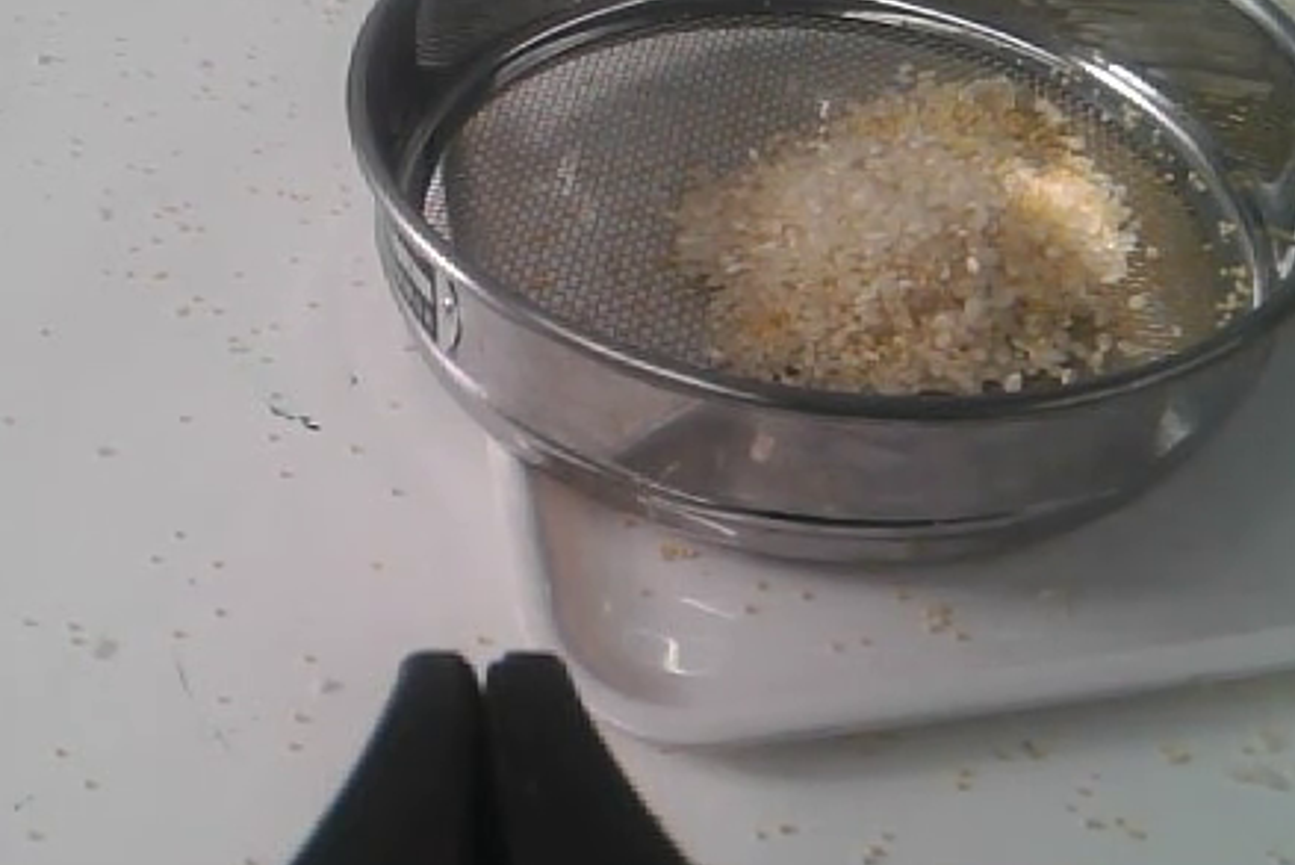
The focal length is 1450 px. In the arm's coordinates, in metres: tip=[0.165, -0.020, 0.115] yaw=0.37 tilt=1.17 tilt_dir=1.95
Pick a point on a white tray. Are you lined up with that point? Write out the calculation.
White tray: at (1261, 562)
Going straight down, the gripper lands: below the image
Gap right in the image ≈ 0.150 m
Gap up in the image ≈ 0.115 m
Image right, in the arm's axes = (cos(yaw), sin(yaw)) = (cos(0.37), sin(0.37)) = (0.932, 0.362)
Image up, in the arm's axes = (-sin(yaw), cos(yaw)) = (-0.362, 0.932)
Move = gap right × image right + gap up × image up = 0.150 × (0.932, 0.362) + 0.115 × (-0.362, 0.932) = (0.098, 0.161) m
Target = tip + move = (0.165, -0.020) + (0.098, 0.161) = (0.263, 0.141) m
Distance to move = √(0.098² + 0.161²) = 0.188 m
Lined up (within 0.02 m)? 0.188 ≥ 0.02, so no
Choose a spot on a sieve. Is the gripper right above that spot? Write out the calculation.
Sieve: at (603, 39)
Going straight down, the gripper lands: below the image
Gap right in the image ≈ 0.035 m
Gap up in the image ≈ 0.283 m
Image right, in the arm's axes = (cos(yaw), sin(yaw)) = (cos(0.37), sin(0.37)) = (0.932, 0.362)
Image up, in the arm's axes = (-sin(yaw), cos(yaw)) = (-0.362, 0.932)
Move = gap right × image right + gap up × image up = 0.035 × (0.932, 0.362) + 0.283 × (-0.362, 0.932) = (-0.070, 0.276) m
Target = tip + move = (0.165, -0.020) + (-0.070, 0.276) = (0.095, 0.256) m
Distance to move = √((-0.070)² + 0.276²) = 0.285 m
Lined up (within 0.02 m)? 0.285 ≥ 0.02, so no
